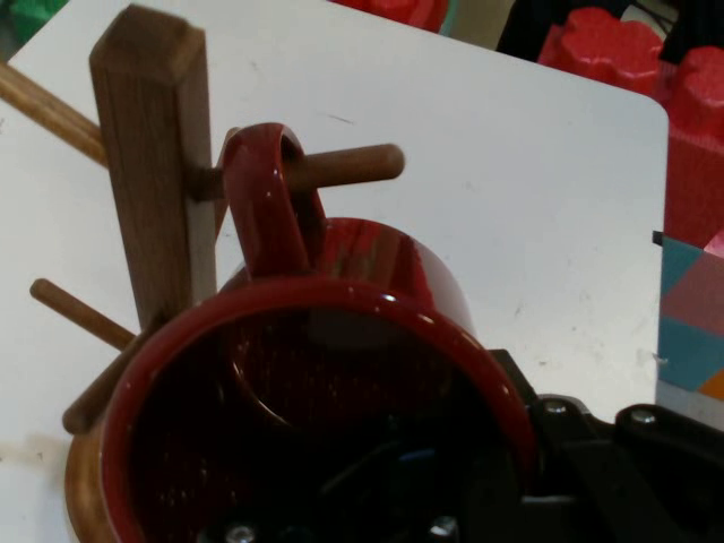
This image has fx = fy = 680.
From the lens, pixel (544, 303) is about 53 centimetres away.
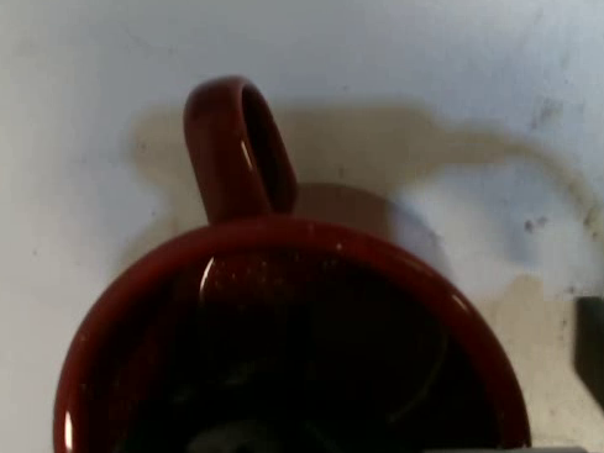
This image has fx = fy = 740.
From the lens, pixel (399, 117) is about 22 centimetres away.
